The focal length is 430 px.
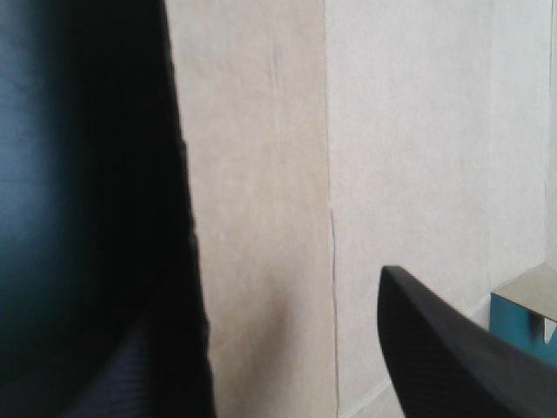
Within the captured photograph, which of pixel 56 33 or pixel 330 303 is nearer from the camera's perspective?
pixel 56 33

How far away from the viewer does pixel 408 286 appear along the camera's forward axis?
0.102 metres

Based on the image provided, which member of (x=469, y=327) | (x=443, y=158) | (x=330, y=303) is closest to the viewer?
(x=469, y=327)

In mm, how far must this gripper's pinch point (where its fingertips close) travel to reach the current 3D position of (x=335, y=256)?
67

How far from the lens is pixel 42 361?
104mm

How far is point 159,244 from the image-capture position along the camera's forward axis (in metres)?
0.123

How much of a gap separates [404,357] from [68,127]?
0.314ft

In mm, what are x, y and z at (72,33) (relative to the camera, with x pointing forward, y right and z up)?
(103, -48, 36)

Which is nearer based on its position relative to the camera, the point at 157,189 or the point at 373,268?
the point at 157,189

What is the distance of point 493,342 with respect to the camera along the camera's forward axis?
0.260ft

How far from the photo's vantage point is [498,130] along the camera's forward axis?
29.9 centimetres

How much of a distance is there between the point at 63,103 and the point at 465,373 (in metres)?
0.100

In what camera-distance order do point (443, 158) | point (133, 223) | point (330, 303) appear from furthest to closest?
1. point (443, 158)
2. point (330, 303)
3. point (133, 223)

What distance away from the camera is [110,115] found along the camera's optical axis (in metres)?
0.110

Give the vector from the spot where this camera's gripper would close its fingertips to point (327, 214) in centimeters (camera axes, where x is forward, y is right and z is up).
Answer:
(4.9, 1.9, 2.1)

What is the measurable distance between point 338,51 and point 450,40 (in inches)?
3.97

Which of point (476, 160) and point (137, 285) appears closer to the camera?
point (137, 285)

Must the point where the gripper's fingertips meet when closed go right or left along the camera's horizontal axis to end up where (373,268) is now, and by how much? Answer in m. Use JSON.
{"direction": "right", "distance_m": 0.045}

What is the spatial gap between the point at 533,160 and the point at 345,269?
10.21 inches

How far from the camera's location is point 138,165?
117 millimetres

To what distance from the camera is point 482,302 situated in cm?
30.5

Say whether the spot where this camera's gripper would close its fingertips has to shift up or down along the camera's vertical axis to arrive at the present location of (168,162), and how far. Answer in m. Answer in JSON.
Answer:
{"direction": "up", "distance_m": 0.039}

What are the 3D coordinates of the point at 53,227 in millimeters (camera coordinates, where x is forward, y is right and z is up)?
(104, -53, -10)

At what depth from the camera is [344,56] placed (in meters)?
0.176

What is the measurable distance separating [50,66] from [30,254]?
44mm

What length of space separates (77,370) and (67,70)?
0.222 ft

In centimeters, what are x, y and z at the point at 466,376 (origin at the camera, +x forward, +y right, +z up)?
(7.0, 3.1, -3.0)
